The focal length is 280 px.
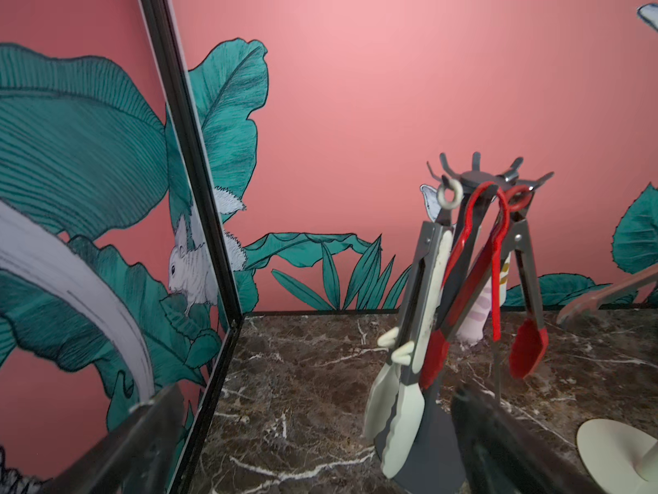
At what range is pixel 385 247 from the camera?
655 mm

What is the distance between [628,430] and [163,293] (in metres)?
0.756

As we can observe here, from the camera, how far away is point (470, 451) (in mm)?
90

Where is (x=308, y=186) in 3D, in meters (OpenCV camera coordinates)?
(-0.046, -0.120, 0.582)

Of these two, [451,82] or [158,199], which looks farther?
[451,82]

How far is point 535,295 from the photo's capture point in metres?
0.268

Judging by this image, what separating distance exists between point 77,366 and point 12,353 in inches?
2.72

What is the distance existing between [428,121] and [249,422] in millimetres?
608

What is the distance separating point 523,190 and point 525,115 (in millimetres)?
430

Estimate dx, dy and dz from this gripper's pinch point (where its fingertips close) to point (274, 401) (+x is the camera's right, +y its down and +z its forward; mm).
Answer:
(-97, 219, 416)

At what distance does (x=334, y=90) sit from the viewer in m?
0.503

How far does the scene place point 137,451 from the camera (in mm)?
71

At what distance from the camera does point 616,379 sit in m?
0.540

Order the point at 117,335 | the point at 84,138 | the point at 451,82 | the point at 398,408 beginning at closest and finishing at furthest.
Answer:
the point at 398,408 < the point at 84,138 < the point at 117,335 < the point at 451,82

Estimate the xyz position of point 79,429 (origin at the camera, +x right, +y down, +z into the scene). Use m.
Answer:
(-0.262, 0.179, 0.279)

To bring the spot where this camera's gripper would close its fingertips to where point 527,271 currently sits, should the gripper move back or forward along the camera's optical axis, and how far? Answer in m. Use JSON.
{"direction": "forward", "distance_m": 0.155}

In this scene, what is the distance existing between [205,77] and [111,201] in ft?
0.939

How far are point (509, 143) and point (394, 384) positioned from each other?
518 millimetres

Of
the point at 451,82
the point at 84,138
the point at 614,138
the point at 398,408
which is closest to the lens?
the point at 398,408

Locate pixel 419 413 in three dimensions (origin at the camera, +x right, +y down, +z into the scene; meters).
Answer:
(0.081, 0.140, 0.259)

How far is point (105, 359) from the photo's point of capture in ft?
1.028

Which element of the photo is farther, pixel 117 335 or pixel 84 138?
pixel 117 335

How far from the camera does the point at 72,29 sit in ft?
0.909

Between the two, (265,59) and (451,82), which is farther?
(451,82)

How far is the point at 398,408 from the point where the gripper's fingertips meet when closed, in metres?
0.189

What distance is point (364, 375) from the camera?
55.2 centimetres

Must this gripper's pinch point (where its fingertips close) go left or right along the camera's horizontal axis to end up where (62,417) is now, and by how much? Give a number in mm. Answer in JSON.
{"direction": "left", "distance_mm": 257}
